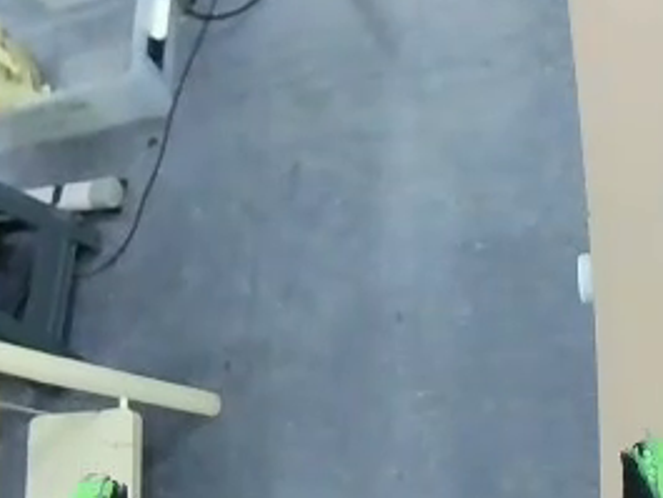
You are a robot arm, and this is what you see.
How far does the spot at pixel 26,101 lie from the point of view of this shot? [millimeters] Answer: 1789 mm
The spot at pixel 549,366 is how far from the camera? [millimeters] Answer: 1343 mm
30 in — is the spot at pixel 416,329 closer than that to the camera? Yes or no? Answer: no
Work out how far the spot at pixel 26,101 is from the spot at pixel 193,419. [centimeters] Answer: 76.5 cm
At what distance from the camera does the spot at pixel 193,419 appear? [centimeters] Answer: 151.5 cm
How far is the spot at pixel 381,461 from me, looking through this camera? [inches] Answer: 54.4 in
